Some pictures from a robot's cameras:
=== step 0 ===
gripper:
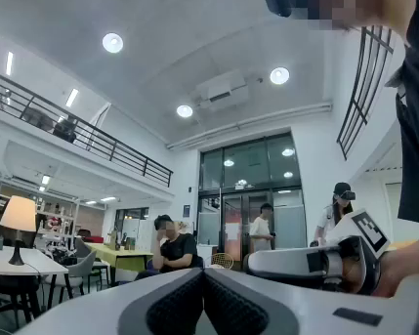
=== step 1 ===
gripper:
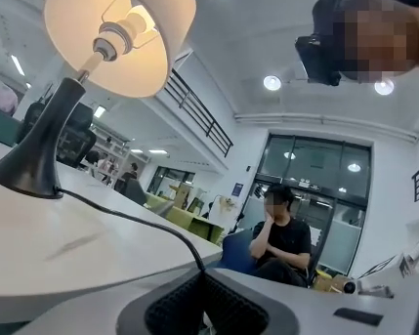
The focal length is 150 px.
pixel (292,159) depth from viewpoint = 4.58 m.
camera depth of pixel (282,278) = 0.54 m.
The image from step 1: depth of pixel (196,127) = 3.91 m.
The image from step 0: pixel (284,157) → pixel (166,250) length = 4.54 m.
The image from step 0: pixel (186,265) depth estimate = 1.12 m.
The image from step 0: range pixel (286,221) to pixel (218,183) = 2.58 m.
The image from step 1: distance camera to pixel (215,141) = 5.04 m.
